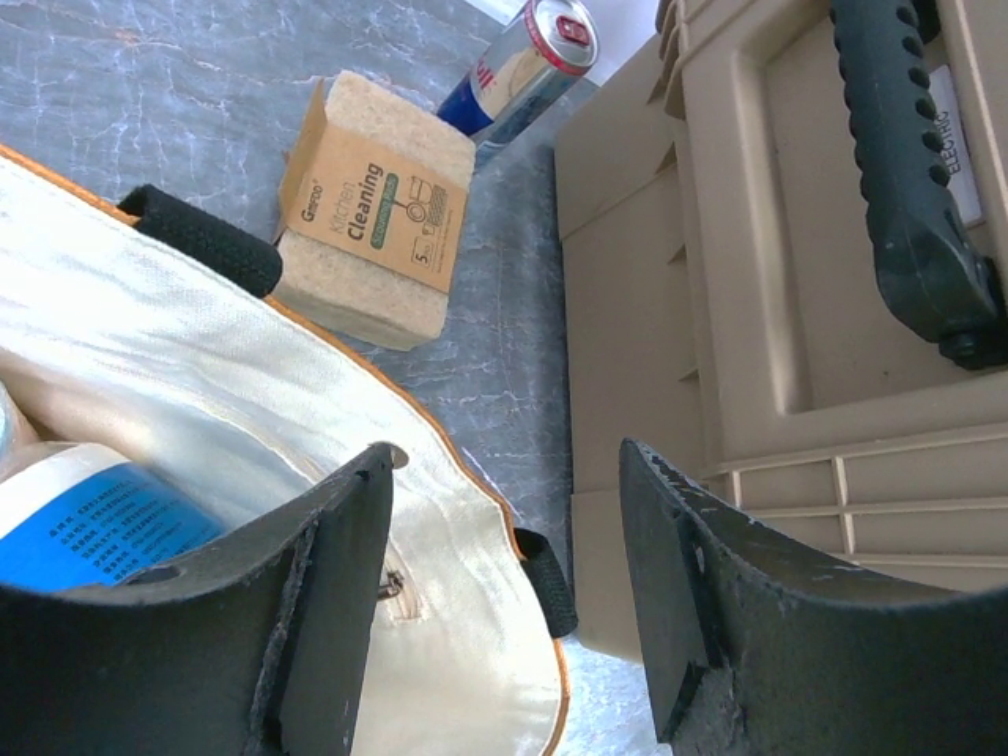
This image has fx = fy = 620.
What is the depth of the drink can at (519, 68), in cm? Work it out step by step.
Actual span: about 5.1 cm
Endpoints: (492, 44), (555, 100)
Span in pixels = sqrt((555 - 492)^2 + (100 - 44)^2) = 84 px
Depth = focal length * actual span / span in pixels = 620 * 5.1 / 84 = 37.6 cm
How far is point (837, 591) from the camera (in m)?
0.064
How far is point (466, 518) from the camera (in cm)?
21.8
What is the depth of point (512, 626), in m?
0.225
